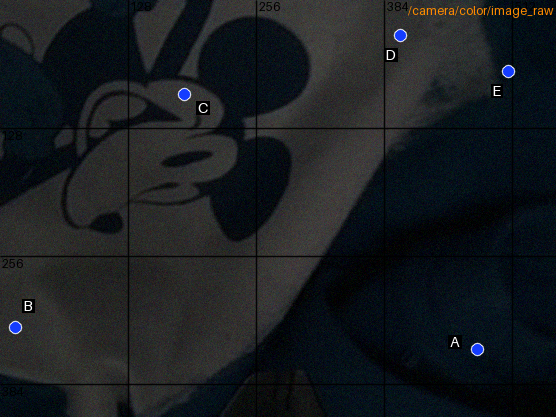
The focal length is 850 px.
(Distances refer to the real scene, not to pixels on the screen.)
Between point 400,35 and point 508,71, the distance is 1 inch.
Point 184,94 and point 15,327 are 3 inches apart.
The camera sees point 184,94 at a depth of 8 inches.
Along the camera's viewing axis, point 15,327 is 9 inches out.
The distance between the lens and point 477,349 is 9 inches.
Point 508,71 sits 8 inches from the camera.
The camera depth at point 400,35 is 8 inches.
